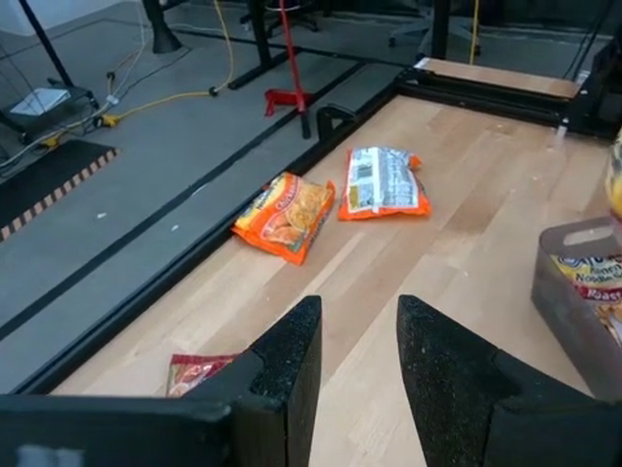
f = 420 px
Which one is closer up, the spot at pixel (382, 92) or the spot at pixel (205, 301)?

The spot at pixel (205, 301).

Which one is closer up, the spot at pixel (380, 64) or the spot at pixel (375, 396)?

The spot at pixel (375, 396).

Which one is closer up, the spot at pixel (53, 212) or the spot at pixel (377, 361)?

The spot at pixel (377, 361).

Tell me how far into the scene the spot at pixel (255, 148) sits, measured from the camera. Report lengths in mm.

Approx. 2342 millimeters.

How much distance lies between the spot at pixel (53, 212) and the spot at pixel (375, 396), point to point? Report lengths in mm.

Approx. 2271 millimeters.

Straight-line distance, the spot at pixel (377, 361) to the spot at pixel (380, 64)? Report lengths in mm.

Approx. 2782 millimeters.

